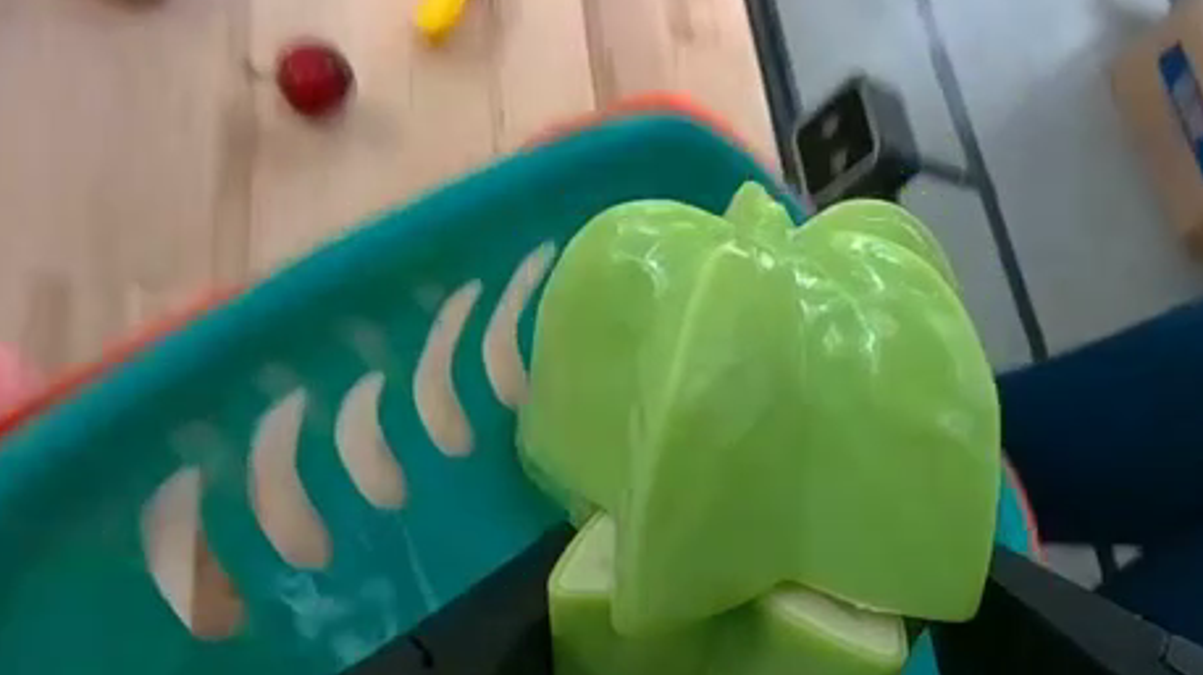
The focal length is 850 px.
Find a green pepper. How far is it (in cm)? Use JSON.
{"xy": [755, 492], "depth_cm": 7.8}
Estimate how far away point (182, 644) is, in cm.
20.1
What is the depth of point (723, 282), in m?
0.07
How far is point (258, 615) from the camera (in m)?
0.21
